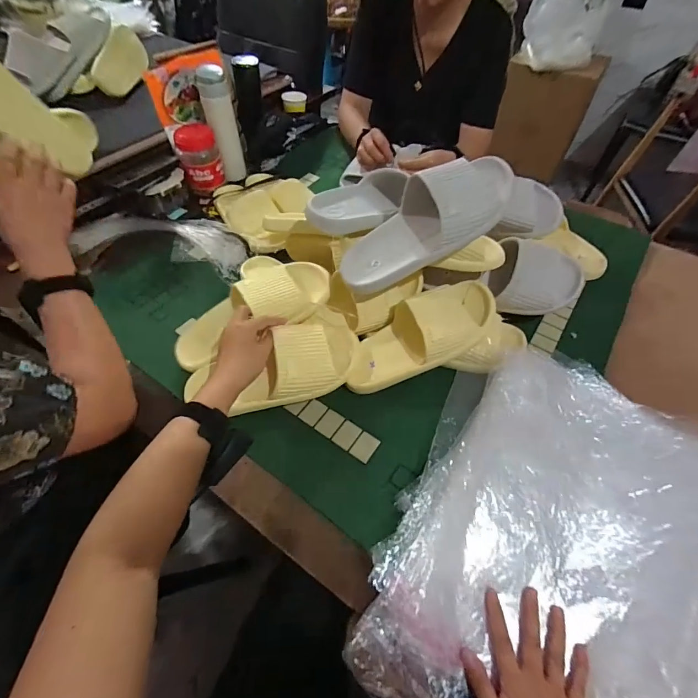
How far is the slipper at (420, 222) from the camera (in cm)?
51.3
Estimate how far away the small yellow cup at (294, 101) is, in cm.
107.6
